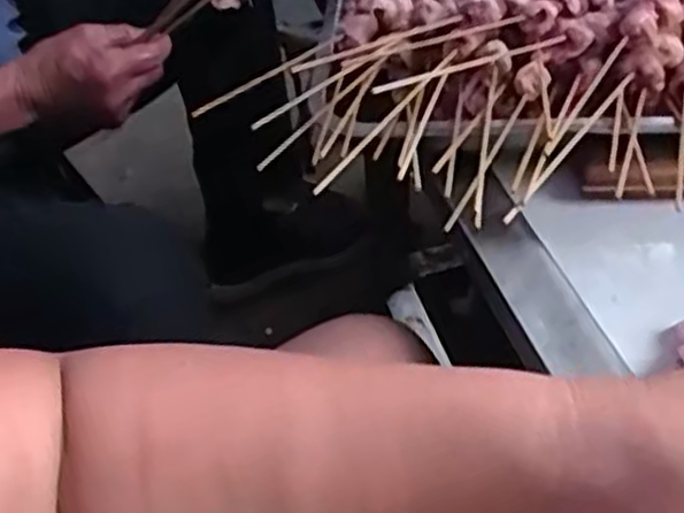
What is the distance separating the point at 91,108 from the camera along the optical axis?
2.115 ft

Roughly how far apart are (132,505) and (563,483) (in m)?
0.146

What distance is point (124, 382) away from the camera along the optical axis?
30.8 cm

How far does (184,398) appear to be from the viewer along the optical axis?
0.304 m

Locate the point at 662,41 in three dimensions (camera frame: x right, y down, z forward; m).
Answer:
(0.186, -0.125, 0.494)

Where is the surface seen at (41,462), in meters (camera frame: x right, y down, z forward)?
(-0.106, 0.073, 0.288)

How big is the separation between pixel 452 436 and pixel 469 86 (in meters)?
0.282

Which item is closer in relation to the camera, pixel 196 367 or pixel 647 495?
pixel 647 495

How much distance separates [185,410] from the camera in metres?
0.300

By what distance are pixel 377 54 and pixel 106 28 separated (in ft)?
0.856

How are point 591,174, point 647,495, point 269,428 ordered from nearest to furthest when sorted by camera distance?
point 647,495 < point 269,428 < point 591,174

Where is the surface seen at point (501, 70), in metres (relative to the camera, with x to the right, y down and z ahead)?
(0.096, -0.112, 0.506)

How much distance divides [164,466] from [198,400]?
0.089ft

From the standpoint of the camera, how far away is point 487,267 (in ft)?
1.567

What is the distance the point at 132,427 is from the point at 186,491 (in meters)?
0.030

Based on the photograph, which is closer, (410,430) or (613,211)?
(410,430)

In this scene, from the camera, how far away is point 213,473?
29.0 centimetres

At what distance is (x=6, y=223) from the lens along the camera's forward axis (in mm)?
604

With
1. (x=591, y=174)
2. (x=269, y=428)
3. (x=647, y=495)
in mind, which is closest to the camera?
(x=647, y=495)

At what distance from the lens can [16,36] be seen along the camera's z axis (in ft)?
2.339

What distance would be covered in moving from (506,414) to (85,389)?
152mm

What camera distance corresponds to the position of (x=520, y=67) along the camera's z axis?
506 mm
